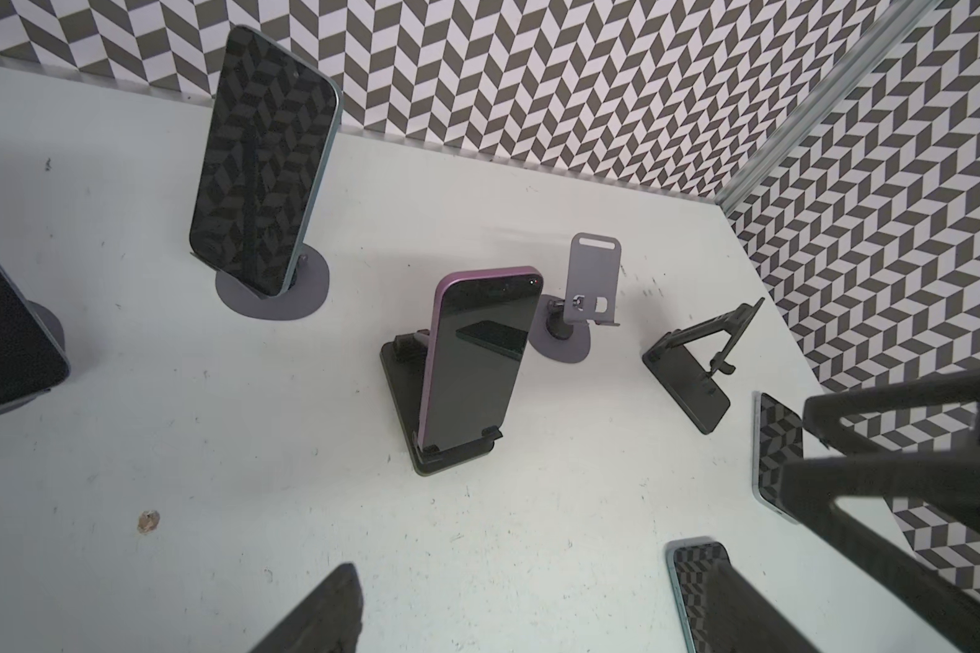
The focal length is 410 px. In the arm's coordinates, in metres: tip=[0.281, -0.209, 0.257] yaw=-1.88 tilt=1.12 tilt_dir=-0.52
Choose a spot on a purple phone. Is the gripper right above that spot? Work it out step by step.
Purple phone: pixel (486, 303)
Spot straight below the gripper: (377, 639)
Gap right in the image ≈ 0.016 m
Gap up in the image ≈ 0.154 m
Image right, in the arm's axes = (cos(yaw), sin(yaw)) = (cos(-1.88), sin(-1.88)) = (-0.304, -0.953)
Image up, in the arm's axes = (-sin(yaw), cos(yaw)) = (0.953, -0.304)
Move = gap right × image right + gap up × image up = 0.016 × (-0.304, -0.953) + 0.154 × (0.953, -0.304) = (0.142, -0.062) m
Goal = tip + move = (0.281, -0.209) + (0.142, -0.062) = (0.423, -0.271) m
Distance to move = √(0.142² + (-0.062)²) = 0.155 m
Lined up (within 0.02 m)? 0.155 ≥ 0.02, so no
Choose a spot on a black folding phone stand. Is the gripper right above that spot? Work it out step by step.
Black folding phone stand: pixel (560, 334)
Spot straight below the gripper: (377, 639)
Gap right in the image ≈ 0.147 m
Gap up in the image ≈ 0.265 m
Image right, in the arm's axes = (cos(yaw), sin(yaw)) = (cos(-1.88), sin(-1.88)) = (-0.304, -0.953)
Image up, in the arm's axes = (-sin(yaw), cos(yaw)) = (0.953, -0.304)
Move = gap right × image right + gap up × image up = 0.147 × (-0.304, -0.953) + 0.265 × (0.953, -0.304) = (0.208, -0.221) m
Goal = tip + move = (0.281, -0.209) + (0.208, -0.221) = (0.489, -0.430) m
Distance to move = √(0.208² + (-0.221)²) = 0.303 m
Lined up (within 0.02 m)? 0.303 ≥ 0.02, so no
